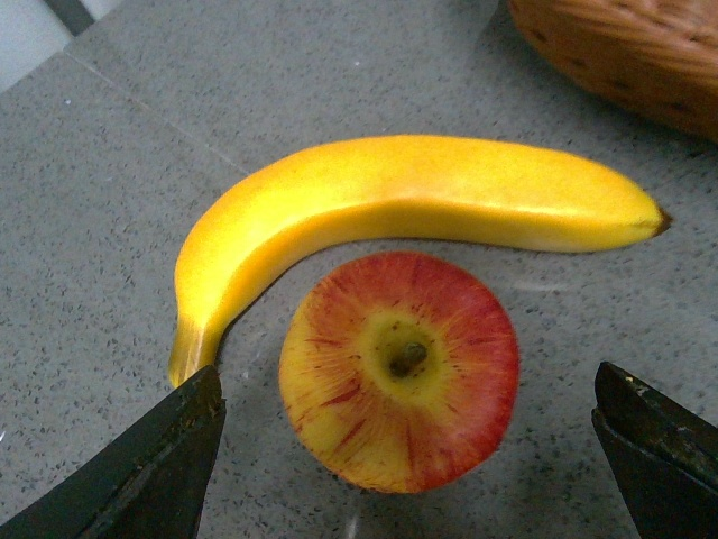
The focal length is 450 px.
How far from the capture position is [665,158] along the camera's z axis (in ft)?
0.637

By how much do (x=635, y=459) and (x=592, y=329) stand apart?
0.304 feet

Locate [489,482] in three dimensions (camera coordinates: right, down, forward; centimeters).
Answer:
(4.4, 7.0, 15.1)

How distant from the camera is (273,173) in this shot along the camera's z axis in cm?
17.8

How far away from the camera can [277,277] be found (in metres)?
0.198

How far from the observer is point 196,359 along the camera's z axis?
171mm

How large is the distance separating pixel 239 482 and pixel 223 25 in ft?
0.897

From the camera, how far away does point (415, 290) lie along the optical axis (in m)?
0.121

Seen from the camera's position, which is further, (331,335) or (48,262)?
(48,262)

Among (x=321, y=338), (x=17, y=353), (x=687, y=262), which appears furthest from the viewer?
(x=17, y=353)

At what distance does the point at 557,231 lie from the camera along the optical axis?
0.536ft

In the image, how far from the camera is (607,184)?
159mm

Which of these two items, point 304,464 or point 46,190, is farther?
point 46,190

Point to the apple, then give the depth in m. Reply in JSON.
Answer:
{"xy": [398, 371], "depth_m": 0.116}

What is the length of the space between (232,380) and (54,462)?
78 millimetres

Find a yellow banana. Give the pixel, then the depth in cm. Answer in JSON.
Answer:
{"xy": [394, 208], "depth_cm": 16.9}

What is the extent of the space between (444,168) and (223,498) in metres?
0.145

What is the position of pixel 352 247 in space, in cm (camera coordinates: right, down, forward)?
(-0.3, -1.2, 19.6)

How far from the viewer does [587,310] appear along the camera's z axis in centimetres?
17.1
